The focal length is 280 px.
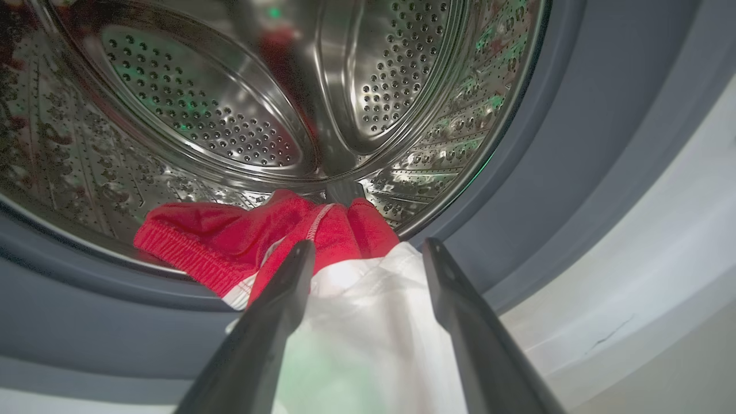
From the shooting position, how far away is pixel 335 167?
17.16 inches

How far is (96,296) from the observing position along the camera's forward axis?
7.13 inches

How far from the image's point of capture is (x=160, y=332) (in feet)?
0.608

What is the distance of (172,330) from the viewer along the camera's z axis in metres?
0.190

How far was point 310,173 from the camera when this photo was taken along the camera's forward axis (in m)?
0.437

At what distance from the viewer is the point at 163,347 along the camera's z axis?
17.8 cm

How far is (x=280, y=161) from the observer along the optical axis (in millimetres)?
417

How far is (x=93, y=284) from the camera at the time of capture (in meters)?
0.185

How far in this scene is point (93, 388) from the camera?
0.146 metres
